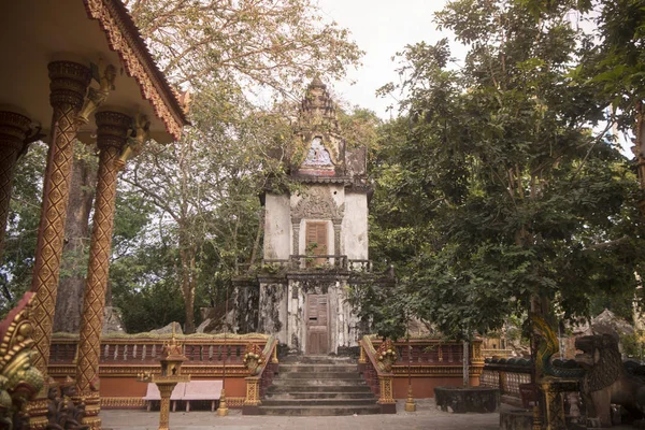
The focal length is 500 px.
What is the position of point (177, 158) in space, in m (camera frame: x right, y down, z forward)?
(-3.91, -1.53, 13.47)

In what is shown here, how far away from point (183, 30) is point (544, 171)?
7.65 m

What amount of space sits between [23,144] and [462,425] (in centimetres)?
876

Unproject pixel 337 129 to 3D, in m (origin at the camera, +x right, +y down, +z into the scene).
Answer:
(0.58, -3.40, 19.81)

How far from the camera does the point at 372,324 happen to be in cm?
896

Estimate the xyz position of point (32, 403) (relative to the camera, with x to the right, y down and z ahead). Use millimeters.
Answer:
(-2277, 1483, 3916)

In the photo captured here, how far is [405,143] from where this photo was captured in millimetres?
9789

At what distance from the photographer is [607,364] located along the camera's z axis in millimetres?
8477

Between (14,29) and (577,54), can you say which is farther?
(577,54)

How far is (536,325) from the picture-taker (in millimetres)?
8078

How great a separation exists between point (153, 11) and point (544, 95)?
7825 mm

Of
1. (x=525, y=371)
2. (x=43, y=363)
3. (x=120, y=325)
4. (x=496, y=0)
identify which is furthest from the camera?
(x=120, y=325)

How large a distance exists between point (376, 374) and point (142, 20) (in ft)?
31.6

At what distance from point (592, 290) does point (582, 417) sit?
2.20m

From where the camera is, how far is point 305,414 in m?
11.5

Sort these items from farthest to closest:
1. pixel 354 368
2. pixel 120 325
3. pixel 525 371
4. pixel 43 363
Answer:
pixel 120 325
pixel 354 368
pixel 525 371
pixel 43 363

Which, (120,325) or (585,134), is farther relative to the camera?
(120,325)

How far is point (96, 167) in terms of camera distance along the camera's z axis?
12.5 meters

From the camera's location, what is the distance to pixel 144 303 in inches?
1147

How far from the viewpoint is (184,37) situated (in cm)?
1016

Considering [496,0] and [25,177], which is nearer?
[496,0]

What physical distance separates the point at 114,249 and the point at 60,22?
1834 centimetres

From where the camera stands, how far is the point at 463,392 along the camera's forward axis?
37.9 feet
